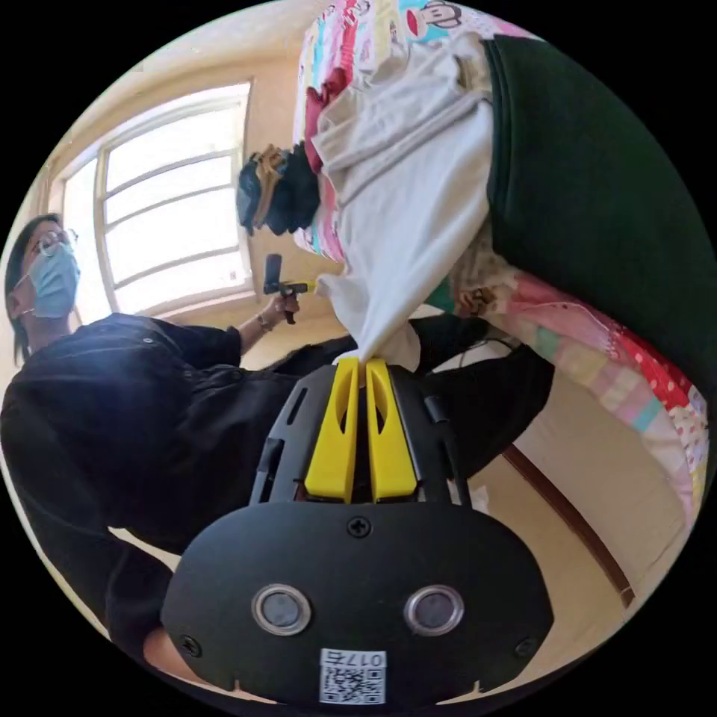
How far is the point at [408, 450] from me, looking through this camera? From the viewpoint of this photo, the point at [408, 450] is 7.1 centimeters away.
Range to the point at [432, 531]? From where the picture was taken, the point at [432, 531] is about 4.2 centimeters away.
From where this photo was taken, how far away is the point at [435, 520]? From the lens, the point at [435, 520] is about 4.4 centimeters away.
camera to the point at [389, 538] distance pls The distance from the camera to the point at [389, 538] is 4.1 centimeters.
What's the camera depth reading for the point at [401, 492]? In this image, the depth of the point at [401, 492] is roughly 5.9 centimeters.
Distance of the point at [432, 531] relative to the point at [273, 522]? The distance separating the point at [273, 522] and the point at [432, 531] is roughly 4.2 centimeters.
